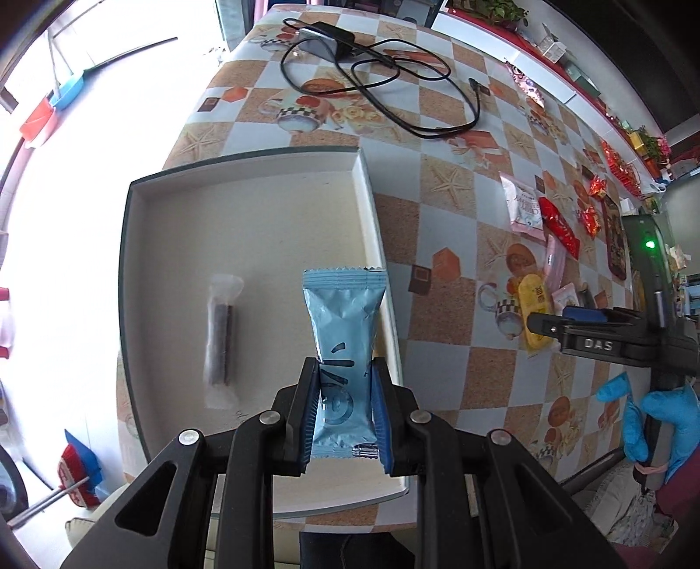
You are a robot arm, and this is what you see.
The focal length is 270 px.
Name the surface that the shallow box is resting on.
A table with a checked, patterned cover
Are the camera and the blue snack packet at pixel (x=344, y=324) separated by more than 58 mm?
yes
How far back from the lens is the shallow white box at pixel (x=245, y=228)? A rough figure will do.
205 mm
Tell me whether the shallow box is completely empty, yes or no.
No, there is a wrapped dark bar in it.
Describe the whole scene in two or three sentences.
A black two-fingered gripper holds a light blue packet above a shallow, pale box that also has a dark bar in a clear wrapper inside it. The box sits on a table with a checked, patterned cover, with a coiled black cable behind it and several small colourful packets to the right. At the right edge, a gloved hand is next to another black device marked DAS.
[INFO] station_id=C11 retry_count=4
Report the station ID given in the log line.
The station ID is C11.
